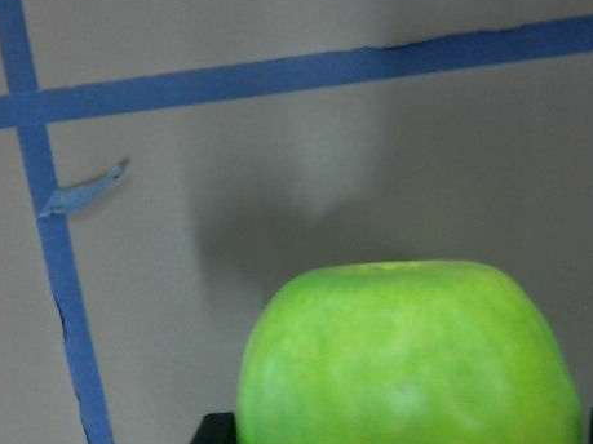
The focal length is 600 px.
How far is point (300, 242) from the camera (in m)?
0.178
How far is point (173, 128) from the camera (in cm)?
17.4
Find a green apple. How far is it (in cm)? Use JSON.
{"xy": [407, 389], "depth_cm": 13.2}
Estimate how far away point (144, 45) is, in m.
0.170
